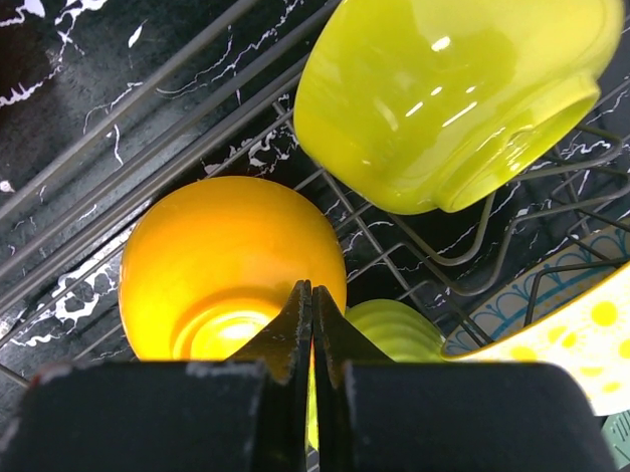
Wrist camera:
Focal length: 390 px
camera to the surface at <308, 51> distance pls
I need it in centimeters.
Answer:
roughly 19.2 cm
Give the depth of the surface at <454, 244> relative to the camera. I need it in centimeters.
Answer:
roughly 24.9 cm
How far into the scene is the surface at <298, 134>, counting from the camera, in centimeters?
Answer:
roughly 13.8 cm
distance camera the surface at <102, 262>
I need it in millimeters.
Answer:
roughly 211 mm
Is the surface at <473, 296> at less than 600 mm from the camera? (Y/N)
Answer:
Y
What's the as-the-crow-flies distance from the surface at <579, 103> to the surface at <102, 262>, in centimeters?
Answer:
roughly 22.3 cm
